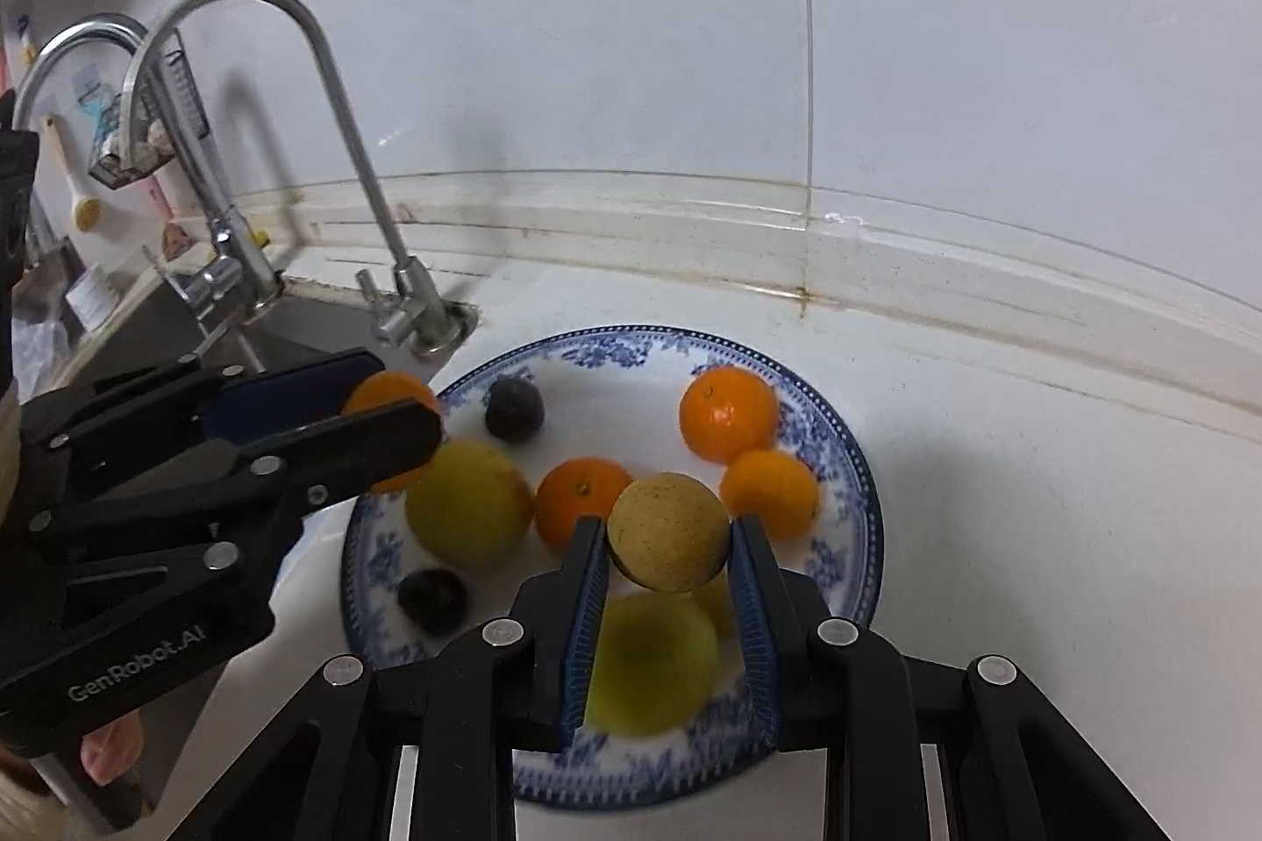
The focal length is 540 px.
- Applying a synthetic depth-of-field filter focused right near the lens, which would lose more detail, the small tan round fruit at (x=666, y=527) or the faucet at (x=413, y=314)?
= the faucet
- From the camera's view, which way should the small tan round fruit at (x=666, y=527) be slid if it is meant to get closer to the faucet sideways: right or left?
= left
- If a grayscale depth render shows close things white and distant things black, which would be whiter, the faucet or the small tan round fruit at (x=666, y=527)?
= the small tan round fruit
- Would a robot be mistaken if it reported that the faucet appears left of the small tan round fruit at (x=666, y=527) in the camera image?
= no
